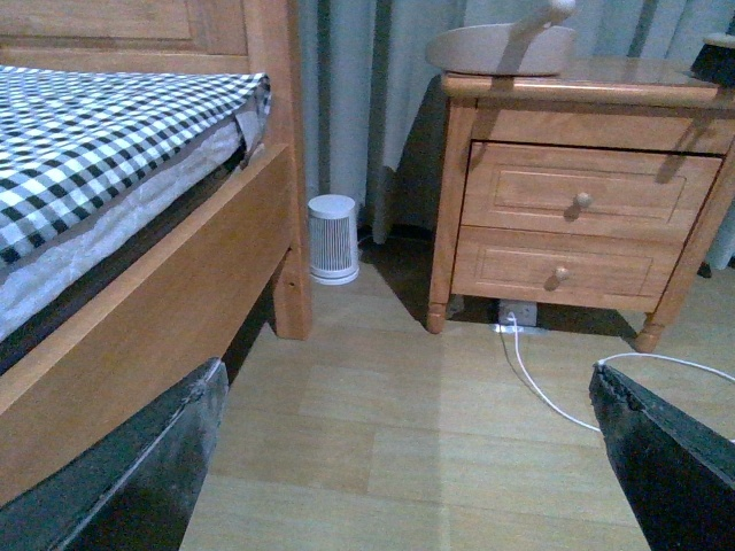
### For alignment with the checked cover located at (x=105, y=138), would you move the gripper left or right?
Left

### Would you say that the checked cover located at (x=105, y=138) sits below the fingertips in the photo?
No

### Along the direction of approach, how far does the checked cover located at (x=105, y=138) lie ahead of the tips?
About 27.7 cm

